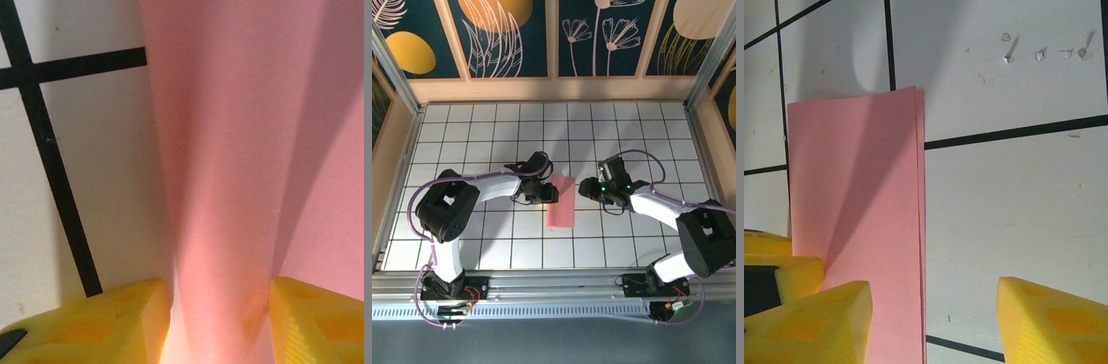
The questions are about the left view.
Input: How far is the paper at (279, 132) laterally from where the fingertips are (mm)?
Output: 17 mm to the right.
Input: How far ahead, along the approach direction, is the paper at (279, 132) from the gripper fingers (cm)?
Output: 1.6 cm.
